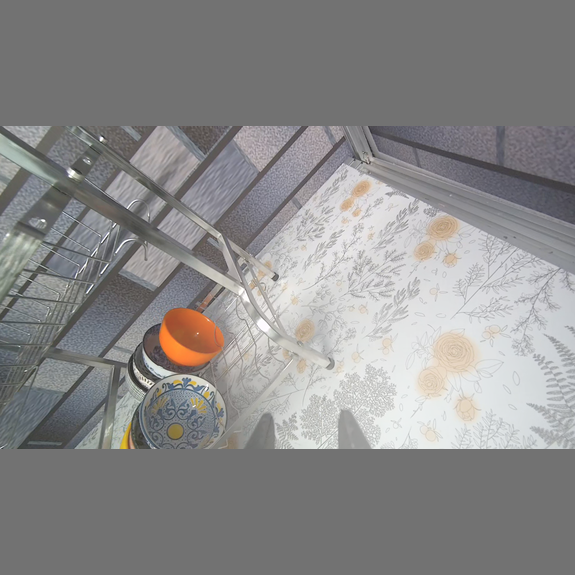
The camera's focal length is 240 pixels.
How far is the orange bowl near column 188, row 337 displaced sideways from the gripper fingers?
The lateral offset of the orange bowl near column 188, row 337 from the gripper fingertips is 218mm left.
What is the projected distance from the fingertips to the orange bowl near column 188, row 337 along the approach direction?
Projected onto the approach axis, the distance from the fingertips to the orange bowl near column 188, row 337 comes to 300mm.
